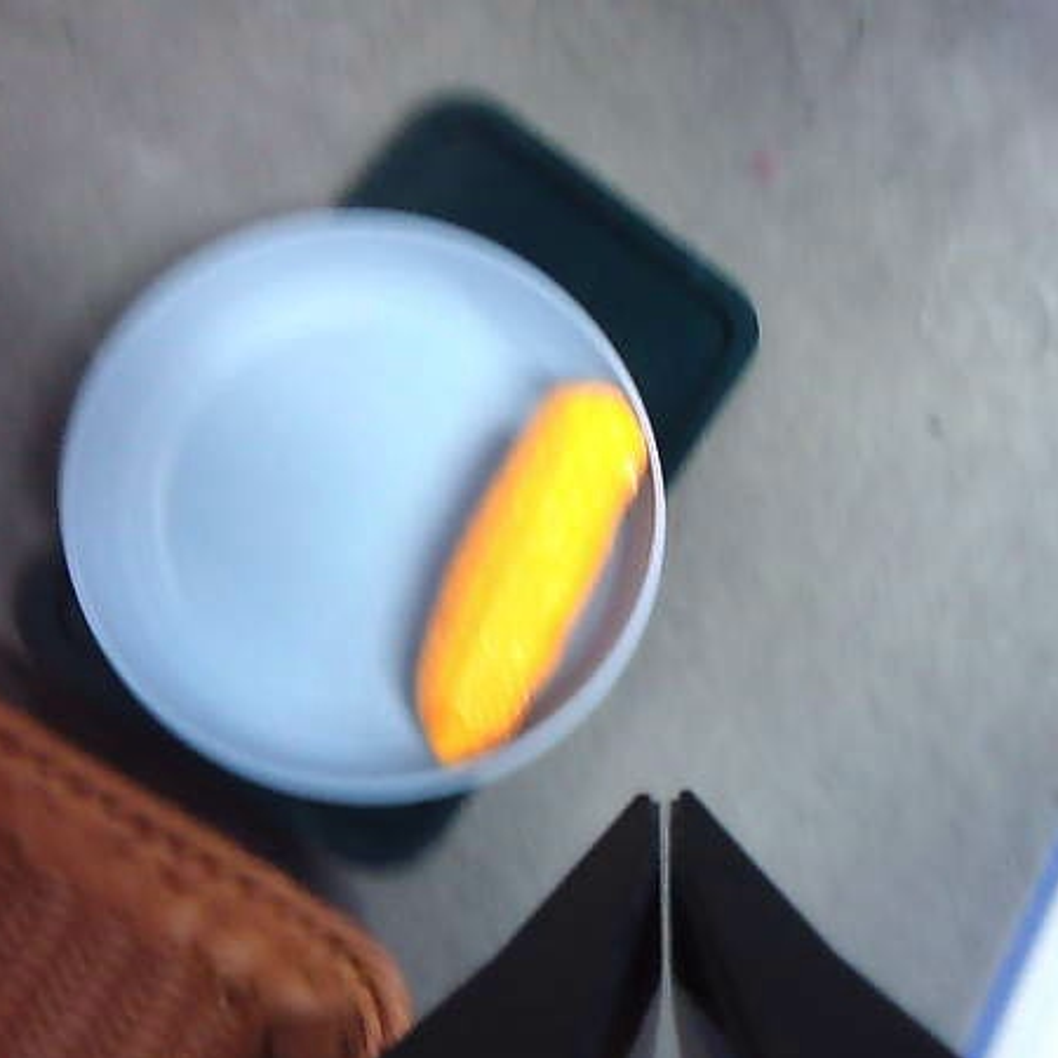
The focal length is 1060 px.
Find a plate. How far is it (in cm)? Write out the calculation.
Location: (252, 494)
Edge pixels: (59, 507), (664, 507)
Apparent size = 664 - 59 = 605 px
Actual size ~ 20.3 cm
Depth = focal length * actual size / apparent size = 1060 * 20.3 / 605 = 35.6 cm
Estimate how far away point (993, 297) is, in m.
0.490
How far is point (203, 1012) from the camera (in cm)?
34.6
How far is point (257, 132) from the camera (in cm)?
42.5
